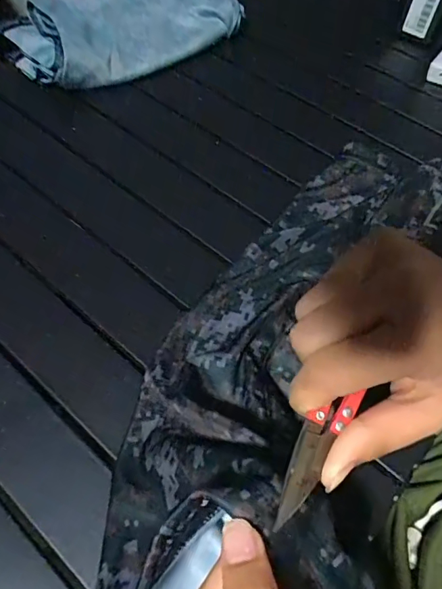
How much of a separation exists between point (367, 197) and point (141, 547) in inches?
12.99

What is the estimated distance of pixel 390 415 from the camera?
7.38 inches

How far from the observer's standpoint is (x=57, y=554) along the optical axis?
276 mm

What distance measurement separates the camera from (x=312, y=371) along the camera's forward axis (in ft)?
0.608

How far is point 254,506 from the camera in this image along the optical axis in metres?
0.175

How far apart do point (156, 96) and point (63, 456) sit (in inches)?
15.31

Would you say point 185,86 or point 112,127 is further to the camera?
point 185,86

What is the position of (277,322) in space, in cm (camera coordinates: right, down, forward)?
(4.3, 2.1, 35.3)

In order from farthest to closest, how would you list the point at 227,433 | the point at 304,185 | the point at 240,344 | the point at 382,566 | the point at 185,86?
1. the point at 185,86
2. the point at 304,185
3. the point at 382,566
4. the point at 240,344
5. the point at 227,433

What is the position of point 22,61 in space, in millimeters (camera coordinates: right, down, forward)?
(-217, -255, 512)

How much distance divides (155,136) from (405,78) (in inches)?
12.50

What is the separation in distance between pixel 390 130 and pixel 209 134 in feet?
0.653

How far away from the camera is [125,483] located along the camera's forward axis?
0.288 metres

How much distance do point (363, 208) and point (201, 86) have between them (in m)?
0.255

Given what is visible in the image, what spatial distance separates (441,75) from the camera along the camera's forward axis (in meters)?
0.543

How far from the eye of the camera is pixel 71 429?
0.317m

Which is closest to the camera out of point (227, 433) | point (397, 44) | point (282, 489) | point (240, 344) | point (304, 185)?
point (282, 489)

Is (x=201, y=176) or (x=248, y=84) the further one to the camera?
(x=248, y=84)

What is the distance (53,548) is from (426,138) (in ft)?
1.690

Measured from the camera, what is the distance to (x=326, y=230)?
393 mm

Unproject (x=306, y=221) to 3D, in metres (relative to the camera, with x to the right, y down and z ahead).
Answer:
(0.076, -0.064, 0.414)

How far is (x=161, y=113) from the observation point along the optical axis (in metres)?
0.509

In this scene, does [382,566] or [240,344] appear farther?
[382,566]
